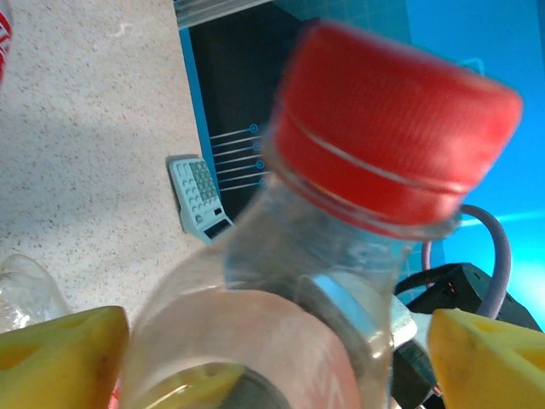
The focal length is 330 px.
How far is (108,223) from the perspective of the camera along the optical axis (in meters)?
0.365

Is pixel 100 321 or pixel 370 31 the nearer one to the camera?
pixel 100 321

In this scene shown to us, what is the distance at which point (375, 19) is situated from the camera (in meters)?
0.590

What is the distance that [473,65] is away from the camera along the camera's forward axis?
1.839ft

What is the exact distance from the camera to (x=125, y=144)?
1.357ft

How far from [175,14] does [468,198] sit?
0.633 meters

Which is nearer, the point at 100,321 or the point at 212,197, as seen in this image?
the point at 100,321

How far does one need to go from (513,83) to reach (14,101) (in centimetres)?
68.9

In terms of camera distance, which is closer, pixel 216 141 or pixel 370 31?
pixel 370 31

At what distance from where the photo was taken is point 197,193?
0.537 m

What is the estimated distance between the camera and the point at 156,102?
499mm

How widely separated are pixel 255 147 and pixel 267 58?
0.175 meters

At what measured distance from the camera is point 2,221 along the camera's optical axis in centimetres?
25.6

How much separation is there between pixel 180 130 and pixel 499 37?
555 mm

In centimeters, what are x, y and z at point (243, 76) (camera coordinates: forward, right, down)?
(66.2, -5.7, -25.6)

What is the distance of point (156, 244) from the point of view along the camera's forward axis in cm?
44.2

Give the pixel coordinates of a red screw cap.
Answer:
(385, 128)

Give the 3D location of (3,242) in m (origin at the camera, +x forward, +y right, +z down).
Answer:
(0.254, -0.208, 0.030)
